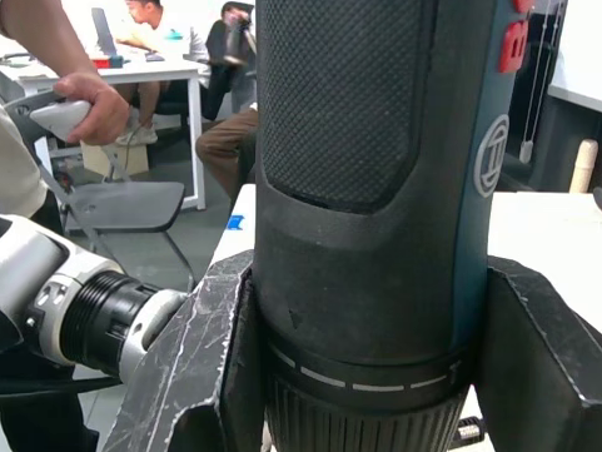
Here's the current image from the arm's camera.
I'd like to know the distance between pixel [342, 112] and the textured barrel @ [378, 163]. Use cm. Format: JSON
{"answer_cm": 0.8}
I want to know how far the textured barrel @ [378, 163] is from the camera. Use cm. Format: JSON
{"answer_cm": 6.1}
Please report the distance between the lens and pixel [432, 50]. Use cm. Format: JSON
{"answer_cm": 5.7}
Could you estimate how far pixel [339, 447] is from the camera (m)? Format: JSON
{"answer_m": 0.081}
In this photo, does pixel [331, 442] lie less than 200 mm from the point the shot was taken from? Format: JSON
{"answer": true}
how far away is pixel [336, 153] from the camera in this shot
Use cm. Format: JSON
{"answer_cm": 6.3}
